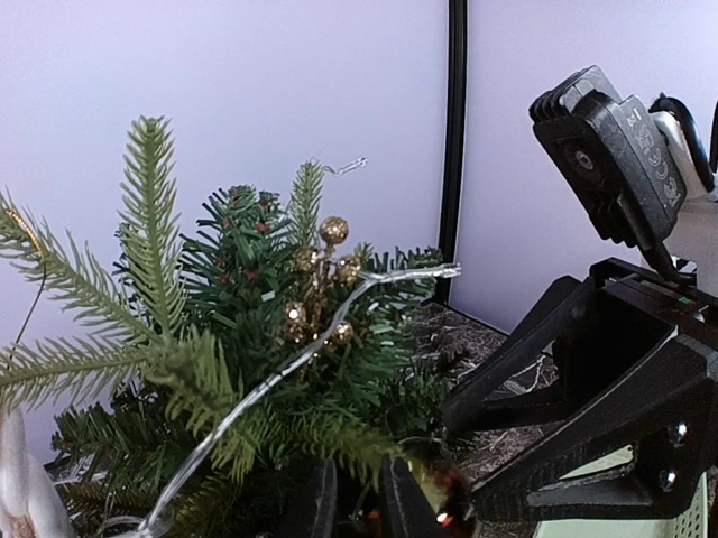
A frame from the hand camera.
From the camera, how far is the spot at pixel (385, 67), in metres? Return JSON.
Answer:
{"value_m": 0.630}
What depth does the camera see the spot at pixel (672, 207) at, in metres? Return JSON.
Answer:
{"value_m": 0.084}
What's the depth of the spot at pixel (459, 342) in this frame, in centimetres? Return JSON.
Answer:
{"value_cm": 73.6}
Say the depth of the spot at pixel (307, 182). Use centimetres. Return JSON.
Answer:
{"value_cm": 18.7}
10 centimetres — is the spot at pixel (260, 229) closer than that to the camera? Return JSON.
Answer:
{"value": false}
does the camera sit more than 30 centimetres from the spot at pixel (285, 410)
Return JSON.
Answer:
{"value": false}
